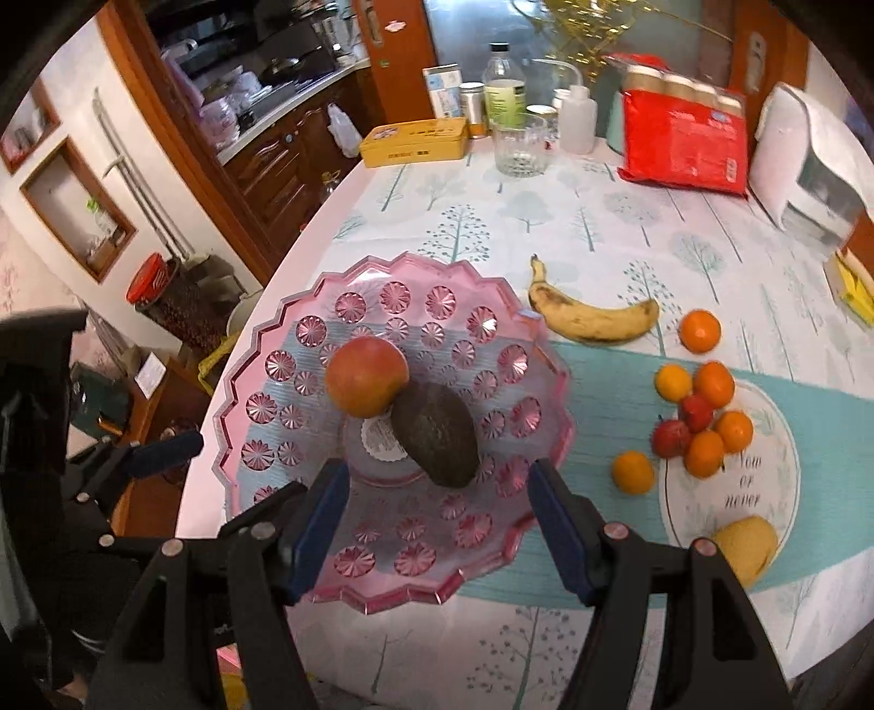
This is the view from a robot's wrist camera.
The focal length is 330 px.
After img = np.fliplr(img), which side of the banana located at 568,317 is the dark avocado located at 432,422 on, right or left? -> right
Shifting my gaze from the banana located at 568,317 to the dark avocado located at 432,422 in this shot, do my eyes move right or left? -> left
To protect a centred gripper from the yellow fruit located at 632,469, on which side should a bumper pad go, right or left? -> right
